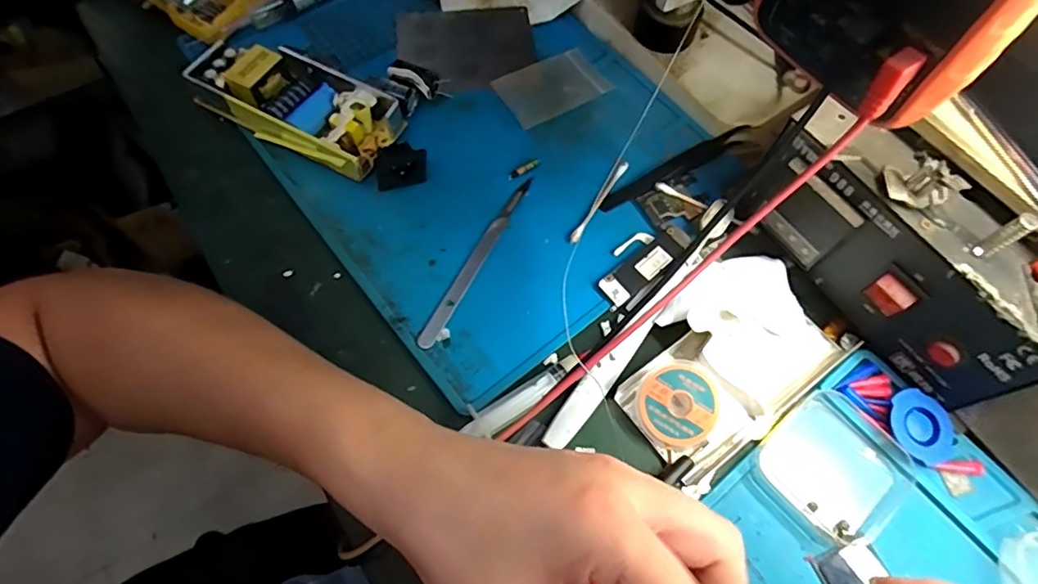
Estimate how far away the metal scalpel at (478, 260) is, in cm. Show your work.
Opposite edges: (531, 178), (422, 349)
True size ≈ 12.1 cm
Size in the image = sqrt((531 - 422)^2 + (349 - 178)^2) = 203 px
Focal length ≈ 560 px
Depth = focal length * true size / size in the image = 560 * 12.1 / 203 = 33.4 cm
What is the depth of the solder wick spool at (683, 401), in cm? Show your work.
Opposite edges: (679, 361), (679, 451)
True size ≈ 4.7 cm
Size in the image = 451 - 361 = 90 px
Depth = focal length * true size / size in the image = 560 * 4.7 / 90 = 29.2 cm
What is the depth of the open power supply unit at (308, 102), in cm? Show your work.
Opposite edges: (198, 57), (389, 145)
True size ≈ 13.9 cm
Size in the image = sqrt((389 - 198)^2 + (145 - 57)^2) = 210 px
Depth = focal length * true size / size in the image = 560 * 13.9 / 210 = 37.1 cm
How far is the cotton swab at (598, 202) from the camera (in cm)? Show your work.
Opposite edges: (625, 161), (570, 243)
True size ≈ 6.3 cm
Size in the image = sqrt((625 - 570)^2 + (243 - 161)^2) = 99 px
Depth = focal length * true size / size in the image = 560 * 6.3 / 99 = 35.6 cm
